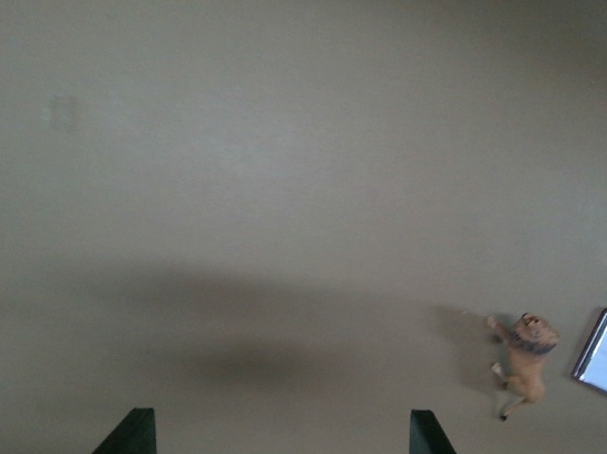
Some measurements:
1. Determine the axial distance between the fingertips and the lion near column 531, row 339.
231 millimetres more.
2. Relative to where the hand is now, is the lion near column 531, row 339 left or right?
Hmm, right.
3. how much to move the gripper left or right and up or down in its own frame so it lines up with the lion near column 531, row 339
Shift 214 millimetres to the right and 36 millimetres down.
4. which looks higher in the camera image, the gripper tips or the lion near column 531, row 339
The lion near column 531, row 339 is higher in the camera image.
